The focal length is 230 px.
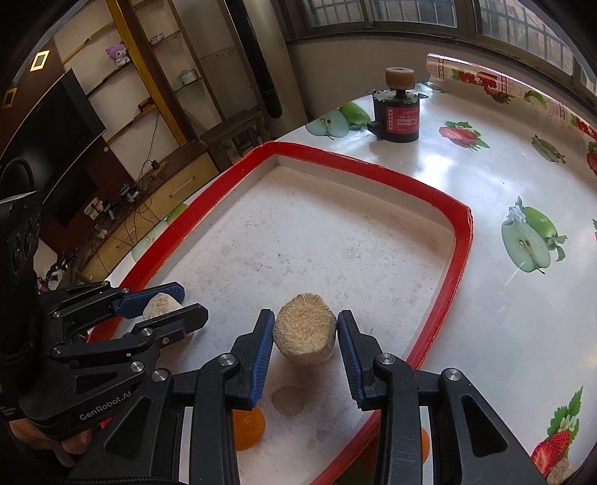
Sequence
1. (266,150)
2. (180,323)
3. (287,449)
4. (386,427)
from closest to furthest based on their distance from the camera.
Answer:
1. (386,427)
2. (287,449)
3. (180,323)
4. (266,150)

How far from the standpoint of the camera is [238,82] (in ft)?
4.842

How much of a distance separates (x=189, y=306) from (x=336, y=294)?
0.317ft

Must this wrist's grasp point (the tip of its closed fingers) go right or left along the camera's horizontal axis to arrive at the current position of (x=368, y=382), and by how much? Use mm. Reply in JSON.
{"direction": "right", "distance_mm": 21}

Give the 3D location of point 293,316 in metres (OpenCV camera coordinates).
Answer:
(-0.006, 0.030, 0.112)

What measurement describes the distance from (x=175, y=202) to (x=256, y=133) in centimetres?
77.3

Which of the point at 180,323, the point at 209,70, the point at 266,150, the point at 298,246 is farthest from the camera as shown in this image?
the point at 209,70

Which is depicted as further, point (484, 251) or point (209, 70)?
point (209, 70)

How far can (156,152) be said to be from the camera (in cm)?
148.0

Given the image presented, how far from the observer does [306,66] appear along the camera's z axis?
1.384 m

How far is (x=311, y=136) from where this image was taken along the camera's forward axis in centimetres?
25.3

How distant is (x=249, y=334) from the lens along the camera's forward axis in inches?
3.78

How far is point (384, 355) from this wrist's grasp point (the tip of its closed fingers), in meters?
0.058

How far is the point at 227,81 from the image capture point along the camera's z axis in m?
1.475

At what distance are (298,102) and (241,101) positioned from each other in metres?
0.520

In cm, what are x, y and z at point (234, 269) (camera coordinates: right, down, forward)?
(-5.5, 1.0, 17.4)

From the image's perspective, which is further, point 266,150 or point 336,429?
point 266,150

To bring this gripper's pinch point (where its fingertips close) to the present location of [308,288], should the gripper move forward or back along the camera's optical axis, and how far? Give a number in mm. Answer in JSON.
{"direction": "forward", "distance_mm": 24}

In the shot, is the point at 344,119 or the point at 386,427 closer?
the point at 386,427

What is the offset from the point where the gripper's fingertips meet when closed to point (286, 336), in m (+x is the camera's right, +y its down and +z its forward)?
(-0.010, 0.002, -0.022)

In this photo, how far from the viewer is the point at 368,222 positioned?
17.2 cm

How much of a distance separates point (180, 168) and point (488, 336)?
1.721 metres

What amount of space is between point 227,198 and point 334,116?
17.8 cm

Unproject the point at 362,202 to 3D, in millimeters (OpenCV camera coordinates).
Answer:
(48, -45, 183)

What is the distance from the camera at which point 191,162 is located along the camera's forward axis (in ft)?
4.498

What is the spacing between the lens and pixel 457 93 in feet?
0.959

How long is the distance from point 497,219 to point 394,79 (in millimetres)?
176
